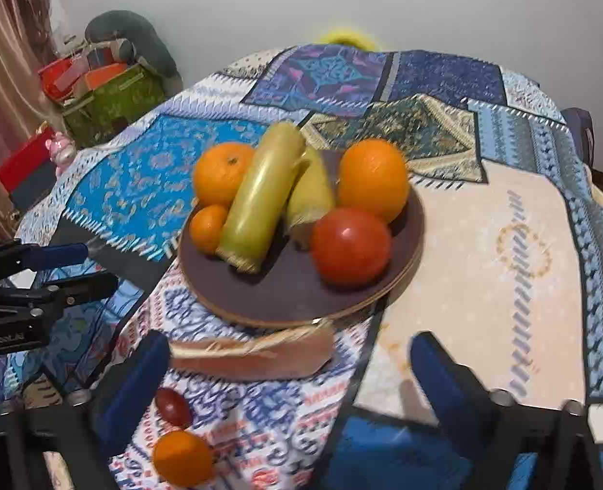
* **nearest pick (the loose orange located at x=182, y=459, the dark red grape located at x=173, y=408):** loose orange
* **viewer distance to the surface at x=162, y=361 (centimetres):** 9.2
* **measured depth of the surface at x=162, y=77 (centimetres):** 130.1
